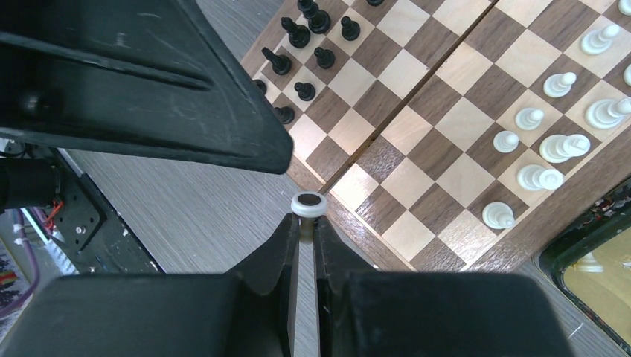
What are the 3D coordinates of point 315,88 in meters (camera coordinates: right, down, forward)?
(0.004, -0.082, 0.282)

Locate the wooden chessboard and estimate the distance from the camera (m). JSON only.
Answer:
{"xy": [446, 178], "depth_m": 0.248}

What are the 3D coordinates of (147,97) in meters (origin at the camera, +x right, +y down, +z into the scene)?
(-0.050, -0.026, 0.097)

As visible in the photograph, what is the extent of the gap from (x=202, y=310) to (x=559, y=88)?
26.4 cm

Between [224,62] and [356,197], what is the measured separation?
190 millimetres

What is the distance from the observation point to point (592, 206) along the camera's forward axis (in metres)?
0.228

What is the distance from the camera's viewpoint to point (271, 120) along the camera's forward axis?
0.107 meters

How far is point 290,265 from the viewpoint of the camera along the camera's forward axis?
8.8cm

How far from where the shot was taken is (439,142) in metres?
0.248

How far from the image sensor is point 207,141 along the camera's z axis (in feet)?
0.343

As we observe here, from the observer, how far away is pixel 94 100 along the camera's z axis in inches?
3.68

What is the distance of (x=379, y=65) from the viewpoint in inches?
10.32

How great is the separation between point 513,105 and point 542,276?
0.442 ft

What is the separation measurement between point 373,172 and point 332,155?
0.038 m

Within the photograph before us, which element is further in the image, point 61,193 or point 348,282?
point 61,193

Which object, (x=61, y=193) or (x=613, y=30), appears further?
(x=61, y=193)

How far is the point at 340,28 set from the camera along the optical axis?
0.273 m

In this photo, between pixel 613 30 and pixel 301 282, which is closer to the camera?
pixel 301 282
